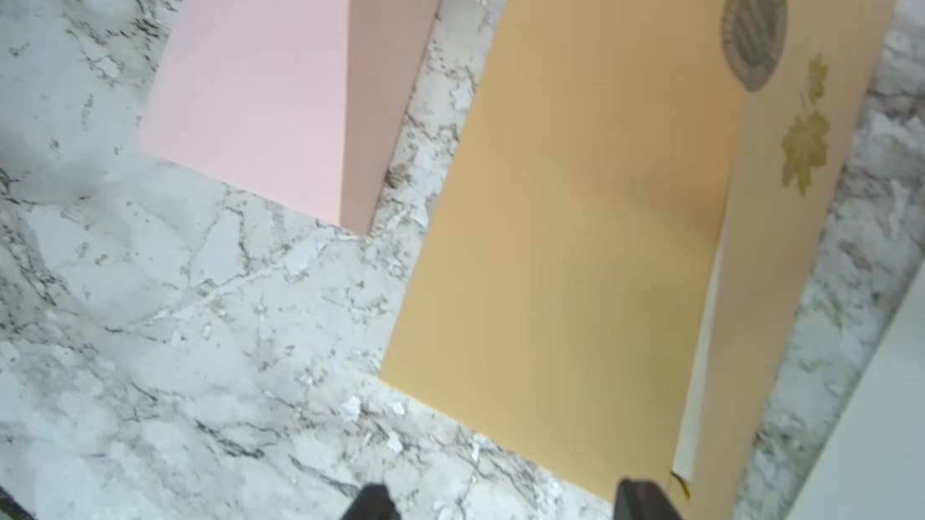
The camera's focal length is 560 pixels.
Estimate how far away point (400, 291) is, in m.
0.188
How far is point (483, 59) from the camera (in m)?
0.191
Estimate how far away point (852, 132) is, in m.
0.157
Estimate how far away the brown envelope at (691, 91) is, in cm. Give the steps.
True span ≈ 10.8 cm
Edges: (499, 28), (849, 143)
Span in the image = √((849 - 499)² + (143 - 28)²) = 368 px
Distance = focal length × true span / span in the image = 560 × 10.8 / 368 = 16.4 cm
